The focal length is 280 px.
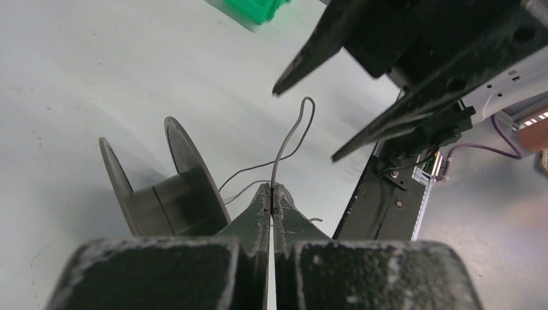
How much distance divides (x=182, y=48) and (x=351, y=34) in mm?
392

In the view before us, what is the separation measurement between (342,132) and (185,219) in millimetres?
358

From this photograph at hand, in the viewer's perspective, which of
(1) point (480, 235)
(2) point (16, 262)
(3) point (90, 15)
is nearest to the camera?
(2) point (16, 262)

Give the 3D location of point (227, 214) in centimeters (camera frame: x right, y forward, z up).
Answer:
(-3.8, 21.4, -4.5)

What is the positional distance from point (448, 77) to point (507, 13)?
3.6 cm

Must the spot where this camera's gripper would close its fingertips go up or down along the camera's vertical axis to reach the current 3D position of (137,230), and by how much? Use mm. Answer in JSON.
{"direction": "down", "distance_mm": 37}

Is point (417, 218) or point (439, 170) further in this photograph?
point (439, 170)

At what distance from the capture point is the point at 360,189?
1.594ft

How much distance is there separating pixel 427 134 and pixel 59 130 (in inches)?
22.22

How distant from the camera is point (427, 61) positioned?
0.591ft

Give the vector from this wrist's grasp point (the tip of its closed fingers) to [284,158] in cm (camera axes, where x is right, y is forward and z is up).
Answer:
(1.5, 32.1, 1.4)

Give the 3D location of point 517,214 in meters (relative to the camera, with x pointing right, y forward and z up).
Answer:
(0.497, 0.567, -0.122)

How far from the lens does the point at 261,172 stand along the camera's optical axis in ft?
1.475

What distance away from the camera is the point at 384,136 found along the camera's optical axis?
0.588ft

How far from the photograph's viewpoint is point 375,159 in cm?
52.2

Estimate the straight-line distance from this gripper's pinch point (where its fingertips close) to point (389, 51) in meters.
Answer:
0.131

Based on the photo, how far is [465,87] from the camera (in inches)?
6.00

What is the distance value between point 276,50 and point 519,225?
60.8cm

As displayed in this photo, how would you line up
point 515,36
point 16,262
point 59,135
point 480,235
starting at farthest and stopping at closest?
point 480,235 → point 59,135 → point 16,262 → point 515,36

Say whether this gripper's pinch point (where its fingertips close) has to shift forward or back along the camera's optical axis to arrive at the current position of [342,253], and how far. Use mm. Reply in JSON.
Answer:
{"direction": "back", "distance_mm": 116}

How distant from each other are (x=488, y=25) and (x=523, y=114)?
725 millimetres

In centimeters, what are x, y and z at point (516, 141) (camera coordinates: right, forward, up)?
(57.9, 66.4, 3.3)

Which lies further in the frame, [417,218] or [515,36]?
[417,218]

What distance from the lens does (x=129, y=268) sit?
1.26 inches

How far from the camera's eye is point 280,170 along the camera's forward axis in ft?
1.509

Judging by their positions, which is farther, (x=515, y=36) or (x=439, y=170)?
(x=439, y=170)

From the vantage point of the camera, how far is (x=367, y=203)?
0.477 metres
